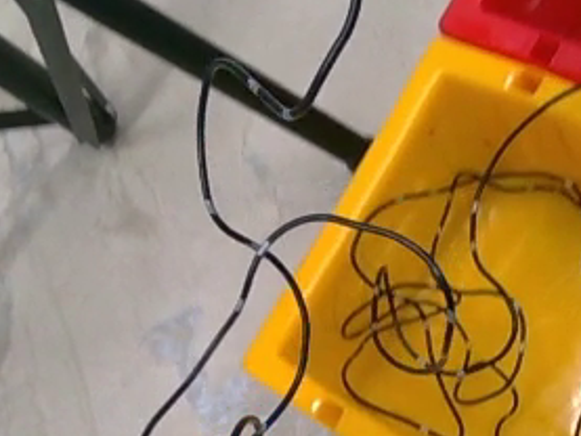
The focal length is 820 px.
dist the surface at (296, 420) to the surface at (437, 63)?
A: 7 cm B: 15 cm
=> B
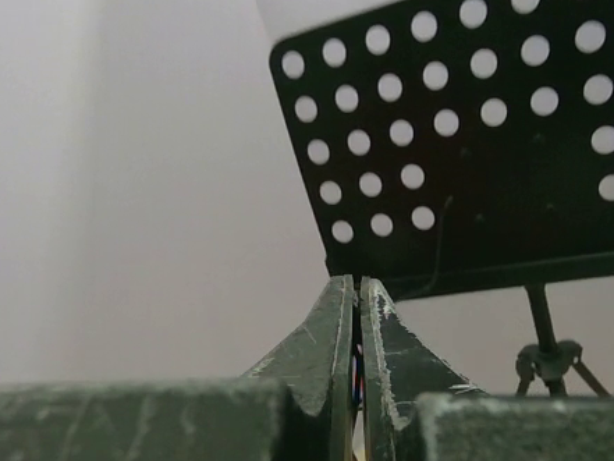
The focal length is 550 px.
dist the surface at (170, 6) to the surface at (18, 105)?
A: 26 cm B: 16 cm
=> A
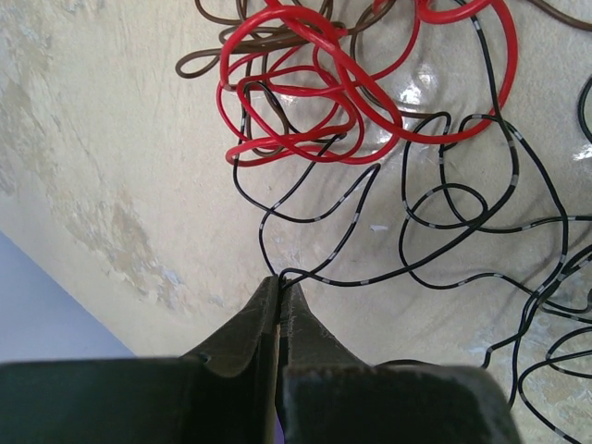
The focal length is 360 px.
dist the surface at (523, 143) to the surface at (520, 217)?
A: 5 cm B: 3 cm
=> B
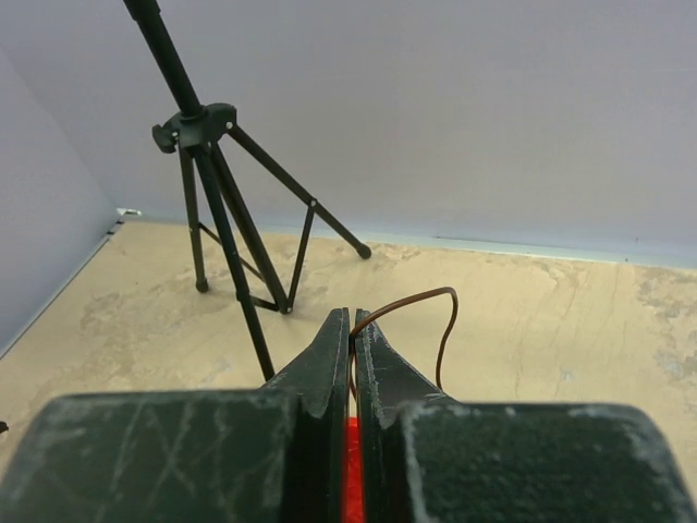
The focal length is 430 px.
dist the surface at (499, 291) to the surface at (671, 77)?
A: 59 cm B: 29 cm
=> B
